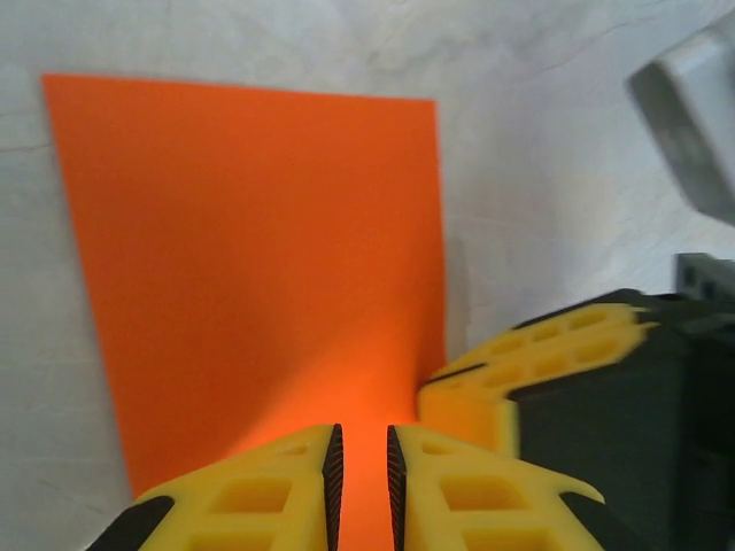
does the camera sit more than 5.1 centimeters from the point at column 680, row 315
yes
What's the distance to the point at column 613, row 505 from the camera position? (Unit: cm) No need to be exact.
Its depth is about 10 centimeters.
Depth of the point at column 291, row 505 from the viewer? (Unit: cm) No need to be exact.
Somewhere near 6 centimeters.
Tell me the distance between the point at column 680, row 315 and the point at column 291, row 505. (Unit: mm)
It's about 100 millimeters.
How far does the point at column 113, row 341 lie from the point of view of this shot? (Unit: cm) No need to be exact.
Roughly 8 centimeters from the viewpoint.
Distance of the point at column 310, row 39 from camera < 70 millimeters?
no
